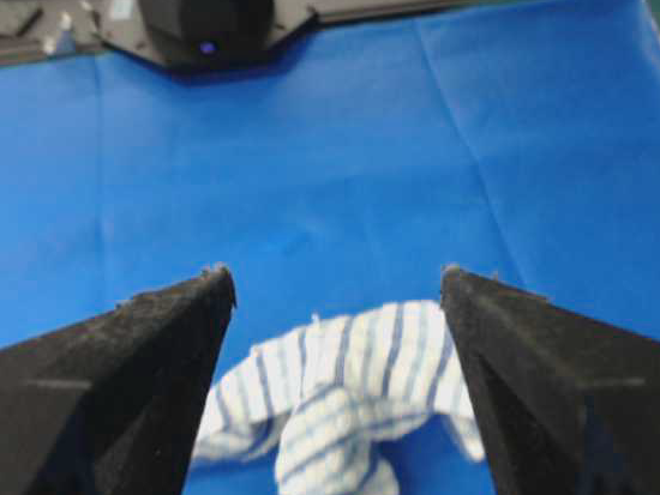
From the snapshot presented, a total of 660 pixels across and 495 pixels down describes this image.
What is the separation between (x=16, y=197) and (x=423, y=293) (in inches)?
12.59

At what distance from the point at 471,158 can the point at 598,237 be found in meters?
0.117

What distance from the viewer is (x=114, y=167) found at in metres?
0.617

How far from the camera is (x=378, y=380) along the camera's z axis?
40.7 centimetres

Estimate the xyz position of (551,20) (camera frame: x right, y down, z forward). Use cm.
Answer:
(20.4, -20.9, 71.7)

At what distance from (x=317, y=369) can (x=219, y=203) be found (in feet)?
0.709

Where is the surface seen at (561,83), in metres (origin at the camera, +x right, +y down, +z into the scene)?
(0.195, -0.139, 0.657)

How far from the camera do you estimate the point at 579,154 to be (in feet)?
1.964

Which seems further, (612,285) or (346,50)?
(346,50)

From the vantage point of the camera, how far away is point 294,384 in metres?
0.420

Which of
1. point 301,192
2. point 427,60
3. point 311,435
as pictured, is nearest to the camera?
point 311,435

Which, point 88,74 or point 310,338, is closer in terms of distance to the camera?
point 310,338

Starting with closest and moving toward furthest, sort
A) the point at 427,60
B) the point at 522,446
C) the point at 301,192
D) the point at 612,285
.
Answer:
the point at 522,446, the point at 612,285, the point at 301,192, the point at 427,60

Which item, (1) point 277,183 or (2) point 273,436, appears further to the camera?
(1) point 277,183

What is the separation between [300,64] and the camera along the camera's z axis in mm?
697

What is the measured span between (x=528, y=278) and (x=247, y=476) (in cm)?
22.5

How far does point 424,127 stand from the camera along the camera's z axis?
63.0 cm

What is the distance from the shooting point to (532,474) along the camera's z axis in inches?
4.75

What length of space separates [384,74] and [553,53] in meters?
0.151

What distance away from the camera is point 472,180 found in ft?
1.923

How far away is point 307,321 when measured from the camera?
50.5 centimetres

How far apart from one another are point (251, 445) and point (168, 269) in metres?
0.156

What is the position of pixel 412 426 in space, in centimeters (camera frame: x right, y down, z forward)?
(4.5, 9.7, 42.3)
